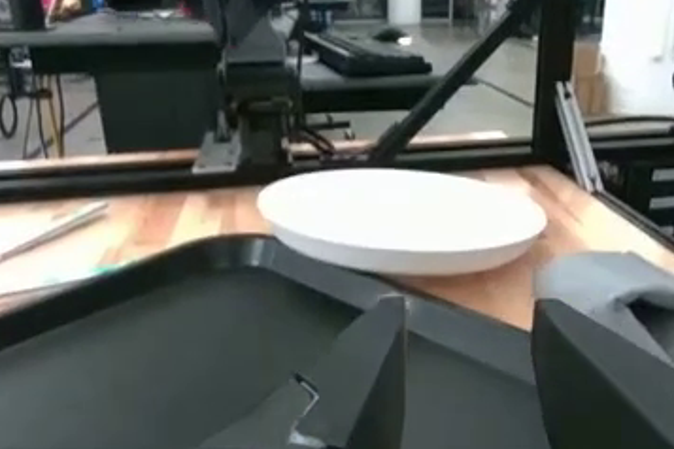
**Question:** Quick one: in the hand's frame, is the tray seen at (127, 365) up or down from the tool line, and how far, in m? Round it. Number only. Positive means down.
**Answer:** 0.18

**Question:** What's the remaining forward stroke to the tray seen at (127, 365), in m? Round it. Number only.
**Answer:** 0.25

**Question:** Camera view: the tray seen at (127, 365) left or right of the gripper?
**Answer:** left

